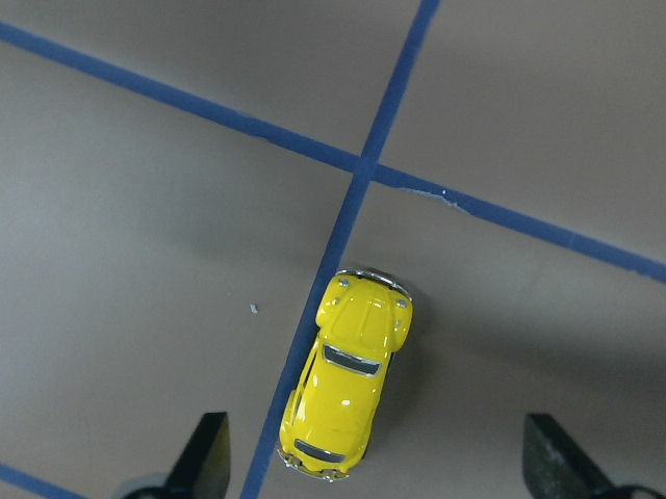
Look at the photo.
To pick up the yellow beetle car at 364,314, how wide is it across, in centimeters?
around 3.9 centimeters

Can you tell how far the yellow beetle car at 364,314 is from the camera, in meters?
around 0.232 meters

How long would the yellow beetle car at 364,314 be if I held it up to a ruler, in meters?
around 0.109 meters

